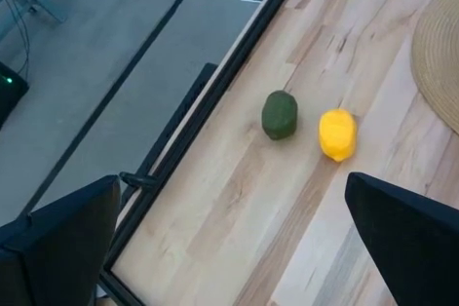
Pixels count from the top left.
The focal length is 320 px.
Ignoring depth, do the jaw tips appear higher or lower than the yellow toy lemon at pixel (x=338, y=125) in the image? lower
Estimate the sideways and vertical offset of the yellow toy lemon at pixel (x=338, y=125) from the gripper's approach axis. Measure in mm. right 161 mm, then down 71 mm
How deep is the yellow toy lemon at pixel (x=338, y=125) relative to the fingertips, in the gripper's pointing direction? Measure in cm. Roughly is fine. 29 cm
